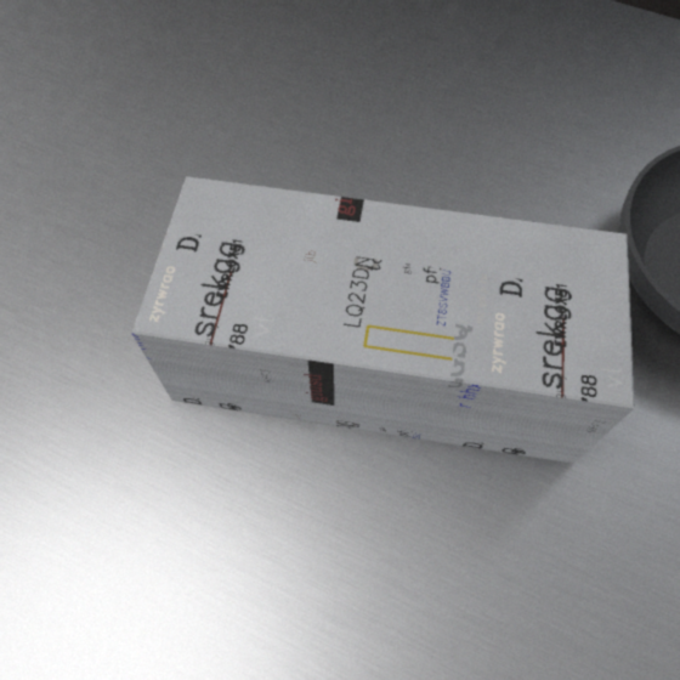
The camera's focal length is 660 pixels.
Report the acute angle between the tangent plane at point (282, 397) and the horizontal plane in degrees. 90
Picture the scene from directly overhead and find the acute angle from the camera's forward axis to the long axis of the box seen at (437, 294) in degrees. 81
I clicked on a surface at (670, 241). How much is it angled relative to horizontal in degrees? 0
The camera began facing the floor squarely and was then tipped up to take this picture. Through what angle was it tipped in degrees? 27
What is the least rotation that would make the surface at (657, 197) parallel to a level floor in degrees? 45
